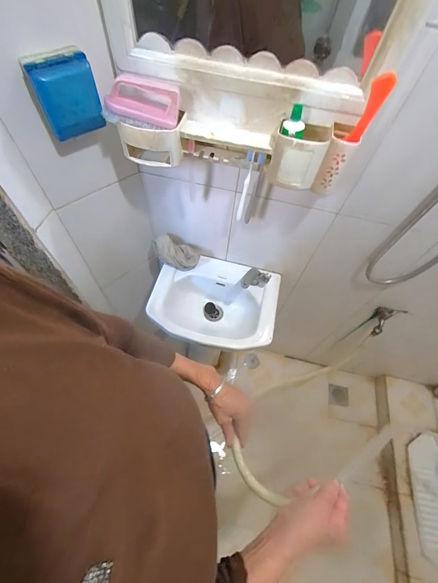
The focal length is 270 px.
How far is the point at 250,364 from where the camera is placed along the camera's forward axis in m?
1.348

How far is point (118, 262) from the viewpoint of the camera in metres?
0.879

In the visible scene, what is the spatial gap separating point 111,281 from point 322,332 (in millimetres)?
872

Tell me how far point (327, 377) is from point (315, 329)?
0.373 meters

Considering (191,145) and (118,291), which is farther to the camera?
(118,291)

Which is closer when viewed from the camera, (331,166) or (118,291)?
(331,166)

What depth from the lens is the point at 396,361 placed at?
121.7cm

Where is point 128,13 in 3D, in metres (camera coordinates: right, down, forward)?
(-0.130, -0.399, 0.382)

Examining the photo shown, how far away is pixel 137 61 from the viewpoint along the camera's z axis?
48.1cm

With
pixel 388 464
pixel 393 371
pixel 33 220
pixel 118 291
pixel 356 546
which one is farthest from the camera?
pixel 393 371

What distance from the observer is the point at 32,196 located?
55.6 cm

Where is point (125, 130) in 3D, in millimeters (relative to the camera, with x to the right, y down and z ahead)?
(-172, -296, 489)

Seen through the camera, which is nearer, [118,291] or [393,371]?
[118,291]

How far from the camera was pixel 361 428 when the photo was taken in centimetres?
125.0

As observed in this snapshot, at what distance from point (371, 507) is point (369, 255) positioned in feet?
3.424

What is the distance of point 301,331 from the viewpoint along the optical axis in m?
1.185

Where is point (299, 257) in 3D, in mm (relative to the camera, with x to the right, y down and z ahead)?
(242, -101, 802)

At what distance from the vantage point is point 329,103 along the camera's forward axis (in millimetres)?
454

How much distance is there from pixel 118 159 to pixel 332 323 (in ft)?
3.119

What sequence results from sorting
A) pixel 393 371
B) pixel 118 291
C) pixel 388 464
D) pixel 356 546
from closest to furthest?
pixel 118 291
pixel 356 546
pixel 388 464
pixel 393 371

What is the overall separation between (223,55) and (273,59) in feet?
0.269

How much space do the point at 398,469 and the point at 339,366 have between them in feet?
1.506

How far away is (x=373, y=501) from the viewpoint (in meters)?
1.088
